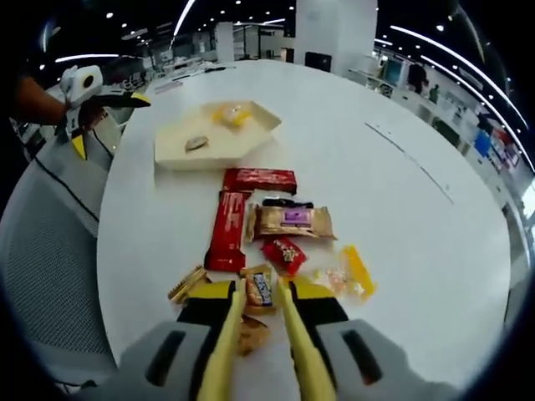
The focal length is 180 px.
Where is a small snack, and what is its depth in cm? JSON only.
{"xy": [281, 251], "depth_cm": 14.3}
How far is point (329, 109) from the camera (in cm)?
38.8
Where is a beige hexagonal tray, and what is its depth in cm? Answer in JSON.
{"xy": [229, 142], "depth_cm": 26.3}
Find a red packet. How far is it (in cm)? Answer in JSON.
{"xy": [223, 256], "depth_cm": 14.4}
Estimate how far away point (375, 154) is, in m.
0.268
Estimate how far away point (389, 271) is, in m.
0.140
